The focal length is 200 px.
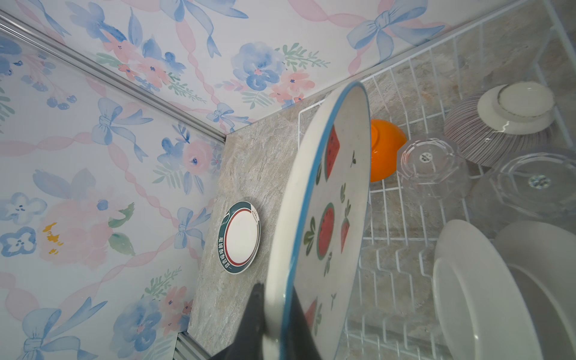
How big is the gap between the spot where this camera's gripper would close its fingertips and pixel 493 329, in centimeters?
20.0

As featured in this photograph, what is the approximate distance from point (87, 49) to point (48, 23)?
7.9 cm

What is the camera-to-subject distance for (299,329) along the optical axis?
6.6 cm

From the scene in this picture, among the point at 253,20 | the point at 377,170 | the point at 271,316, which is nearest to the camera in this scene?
the point at 271,316

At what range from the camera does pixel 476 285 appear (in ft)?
0.58

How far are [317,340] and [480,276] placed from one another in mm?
158

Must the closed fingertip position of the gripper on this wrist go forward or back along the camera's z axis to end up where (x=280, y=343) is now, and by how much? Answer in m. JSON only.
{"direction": "back", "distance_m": 0.025}

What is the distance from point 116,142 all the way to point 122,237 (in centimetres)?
28.3

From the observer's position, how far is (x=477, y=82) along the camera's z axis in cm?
33.3

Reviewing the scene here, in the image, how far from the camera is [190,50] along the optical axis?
1.742 ft

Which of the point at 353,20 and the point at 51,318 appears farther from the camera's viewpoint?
the point at 51,318

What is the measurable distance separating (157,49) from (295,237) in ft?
2.19

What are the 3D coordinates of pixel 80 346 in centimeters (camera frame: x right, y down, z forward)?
(-50.7, 41.2, 53.1)

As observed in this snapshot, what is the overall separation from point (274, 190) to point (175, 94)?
0.47m

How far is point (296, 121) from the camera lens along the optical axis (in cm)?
60.5

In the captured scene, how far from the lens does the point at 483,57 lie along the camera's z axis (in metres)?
0.34

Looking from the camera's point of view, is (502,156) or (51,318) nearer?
(502,156)

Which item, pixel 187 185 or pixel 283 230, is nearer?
pixel 283 230

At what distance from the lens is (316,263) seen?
0.410 ft

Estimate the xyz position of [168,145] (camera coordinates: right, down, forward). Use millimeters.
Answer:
(-395, -126, 768)

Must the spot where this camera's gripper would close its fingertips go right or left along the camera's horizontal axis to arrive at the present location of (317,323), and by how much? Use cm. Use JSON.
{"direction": "right", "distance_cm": 3.3}

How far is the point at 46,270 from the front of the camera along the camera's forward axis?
50.2 cm

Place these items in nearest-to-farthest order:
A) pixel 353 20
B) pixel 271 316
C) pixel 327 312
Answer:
pixel 271 316 < pixel 327 312 < pixel 353 20

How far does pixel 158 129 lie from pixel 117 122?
0.12 metres

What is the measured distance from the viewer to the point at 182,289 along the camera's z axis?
743mm

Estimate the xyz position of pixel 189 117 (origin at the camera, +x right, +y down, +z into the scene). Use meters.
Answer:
(-0.331, -0.235, 0.809)

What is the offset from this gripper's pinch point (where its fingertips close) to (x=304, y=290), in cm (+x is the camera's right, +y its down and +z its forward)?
(1.9, 0.9, 2.1)
